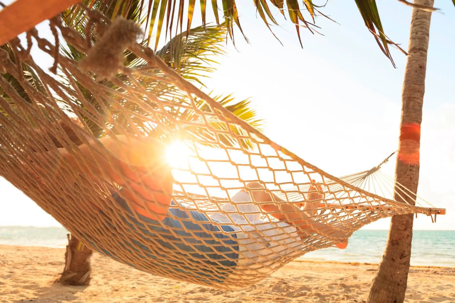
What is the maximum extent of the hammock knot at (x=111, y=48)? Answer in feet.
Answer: 0.5 ft
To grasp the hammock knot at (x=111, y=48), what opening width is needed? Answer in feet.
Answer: 0.2 ft
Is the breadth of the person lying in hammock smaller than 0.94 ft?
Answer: no
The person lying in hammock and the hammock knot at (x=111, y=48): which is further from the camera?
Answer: the person lying in hammock
